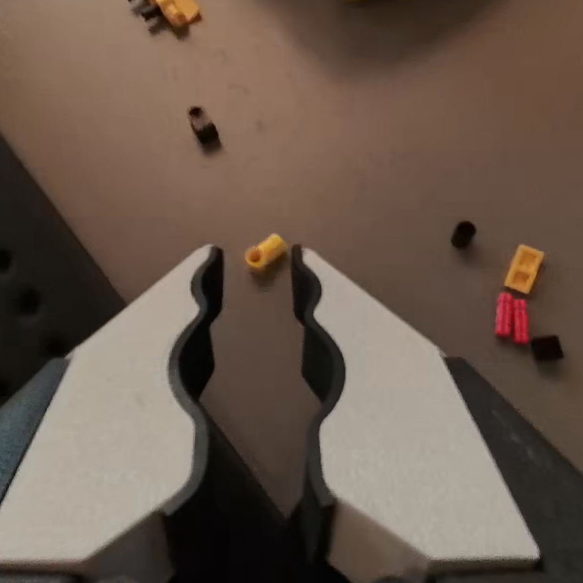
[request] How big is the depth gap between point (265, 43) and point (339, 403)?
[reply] ~155 mm
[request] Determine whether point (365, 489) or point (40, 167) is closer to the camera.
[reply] Point (365, 489)
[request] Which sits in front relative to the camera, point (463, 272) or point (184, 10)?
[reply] Point (463, 272)
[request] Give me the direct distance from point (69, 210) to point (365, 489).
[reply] ~189 mm
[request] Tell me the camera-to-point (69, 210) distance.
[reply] ~218 mm
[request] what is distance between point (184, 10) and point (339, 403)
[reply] ~225 mm
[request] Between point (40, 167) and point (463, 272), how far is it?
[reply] ~180 mm
